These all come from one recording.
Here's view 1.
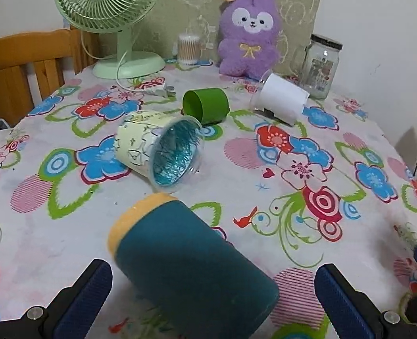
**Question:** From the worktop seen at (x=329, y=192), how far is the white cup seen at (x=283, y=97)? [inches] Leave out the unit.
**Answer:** 6.4

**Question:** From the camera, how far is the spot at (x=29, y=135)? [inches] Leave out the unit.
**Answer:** 11.9

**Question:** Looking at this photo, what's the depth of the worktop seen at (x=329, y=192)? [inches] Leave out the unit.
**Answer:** 10.5

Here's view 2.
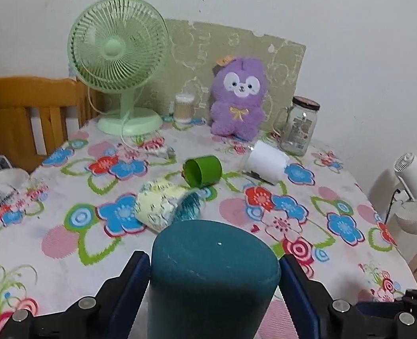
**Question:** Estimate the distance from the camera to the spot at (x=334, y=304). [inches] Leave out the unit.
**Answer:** 2.7

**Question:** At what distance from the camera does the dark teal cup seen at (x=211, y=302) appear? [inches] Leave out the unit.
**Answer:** 3.5

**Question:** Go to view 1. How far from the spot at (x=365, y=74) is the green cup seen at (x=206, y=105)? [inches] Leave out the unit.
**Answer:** 21.9

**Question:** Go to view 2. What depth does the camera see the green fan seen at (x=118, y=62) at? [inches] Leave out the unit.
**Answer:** 17.1

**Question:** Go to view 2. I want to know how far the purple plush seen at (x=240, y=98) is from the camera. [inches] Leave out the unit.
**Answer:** 23.0

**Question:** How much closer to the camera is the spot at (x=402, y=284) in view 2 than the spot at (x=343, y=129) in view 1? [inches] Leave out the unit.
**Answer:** 5.4

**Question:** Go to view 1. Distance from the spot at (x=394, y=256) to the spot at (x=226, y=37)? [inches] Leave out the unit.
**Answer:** 20.4

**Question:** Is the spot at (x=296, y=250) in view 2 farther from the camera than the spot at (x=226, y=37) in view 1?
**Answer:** no

